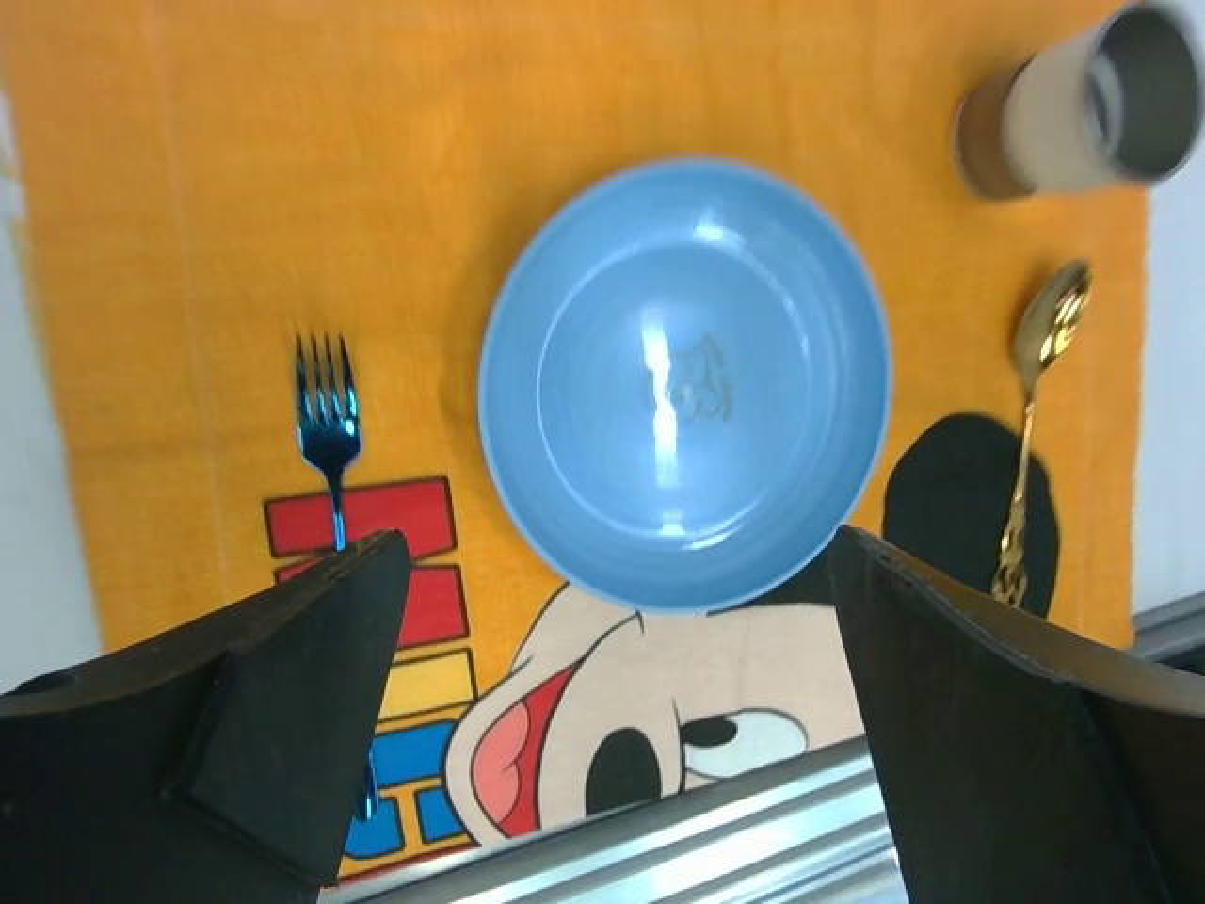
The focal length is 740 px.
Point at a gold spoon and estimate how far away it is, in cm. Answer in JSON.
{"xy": [1047, 324], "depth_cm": 40.0}
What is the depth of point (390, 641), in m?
0.138
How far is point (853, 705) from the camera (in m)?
0.411
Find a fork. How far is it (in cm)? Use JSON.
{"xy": [328, 405], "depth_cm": 29.8}
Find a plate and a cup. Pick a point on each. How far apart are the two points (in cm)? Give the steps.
Plate: at (684, 400), depth ≈ 34.8 cm
Cup: at (1074, 132), depth ≈ 32.3 cm
Offset in the image plane ≈ 20.7 cm
Depth offset = 34.8 - 32.3 = 2.5 cm
Distance = sqrt(offset in the image plane^2 + depth offset^2) = sqrt(20.7^2 + 2.5^2) = 20.9 cm
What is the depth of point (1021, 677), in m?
0.078
